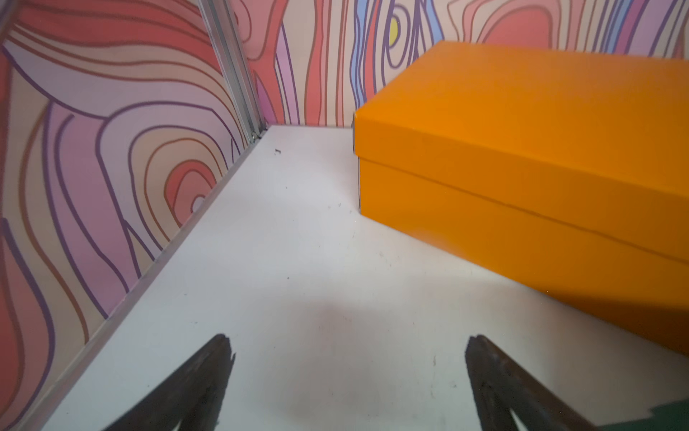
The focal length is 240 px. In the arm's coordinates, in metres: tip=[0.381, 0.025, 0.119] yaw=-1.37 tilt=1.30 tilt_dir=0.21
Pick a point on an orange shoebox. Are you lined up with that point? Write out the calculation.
Orange shoebox: at (522, 153)
Spot straight below the gripper: (350, 410)
Gap right in the picture: about 0.119 m
Gap up in the picture: about 0.107 m
Picture right, in the arm's axes = (cos(yaw), sin(yaw)) = (cos(-1.37), sin(-1.37)) = (0.199, -0.980)
Picture up, in the arm's axes = (-sin(yaw), cos(yaw)) = (0.980, 0.199)
Move = gap right * picture right + gap up * picture up = 0.119 * (0.199, -0.980) + 0.107 * (0.980, 0.199) = (0.129, -0.095) m
Goal = tip + move = (0.381, 0.025) + (0.129, -0.095) = (0.510, -0.070) m
Distance to move = sqrt(0.129^2 + (-0.095)^2) = 0.160 m
Lined up (within 0.02 m)? 0.160 >= 0.02, so no
